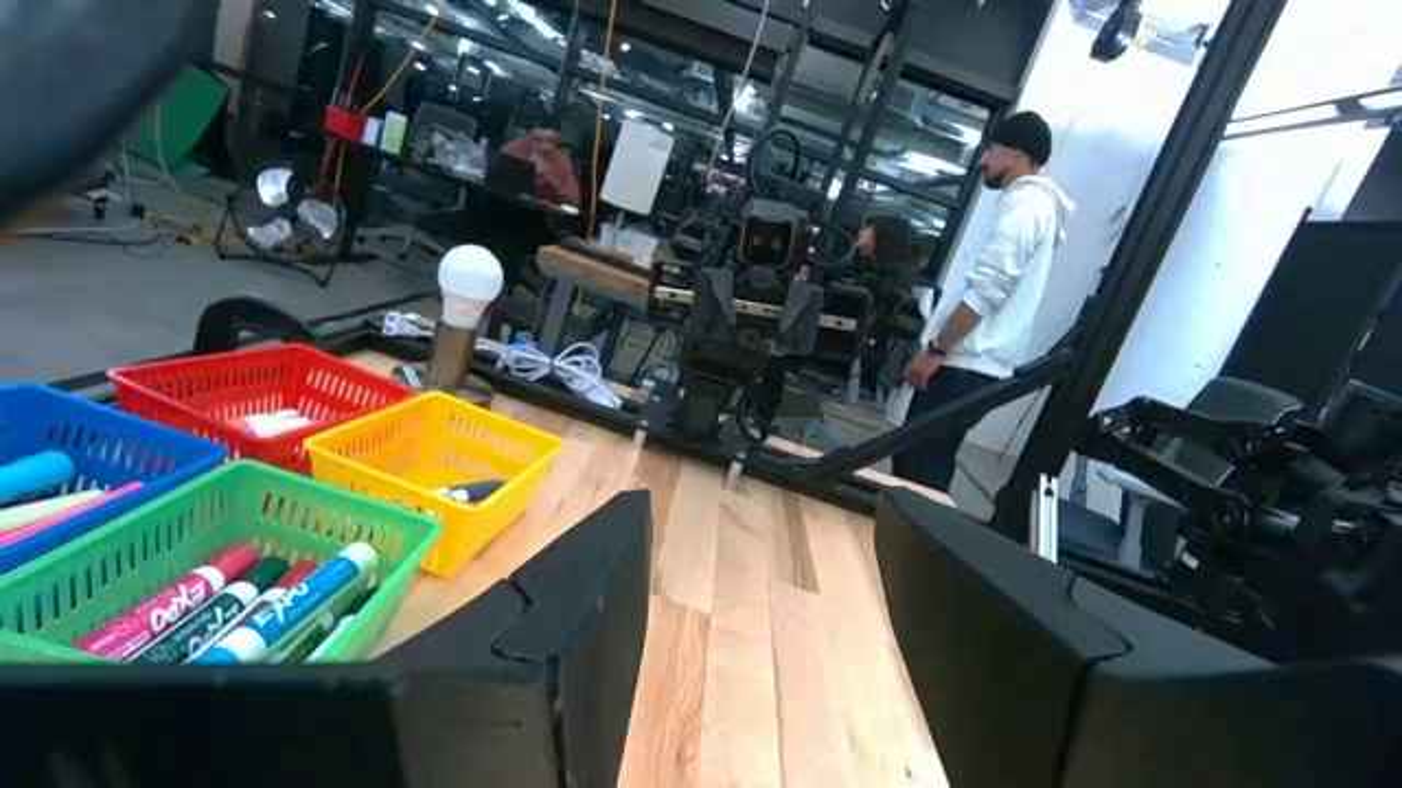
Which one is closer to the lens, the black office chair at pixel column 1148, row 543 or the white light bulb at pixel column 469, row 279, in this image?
the white light bulb
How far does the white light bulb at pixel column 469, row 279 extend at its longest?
77 millimeters
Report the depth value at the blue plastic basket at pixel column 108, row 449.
366 millimeters
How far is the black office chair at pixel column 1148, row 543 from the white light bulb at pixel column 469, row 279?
1980 millimeters
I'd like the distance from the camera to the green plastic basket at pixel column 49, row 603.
269 millimeters
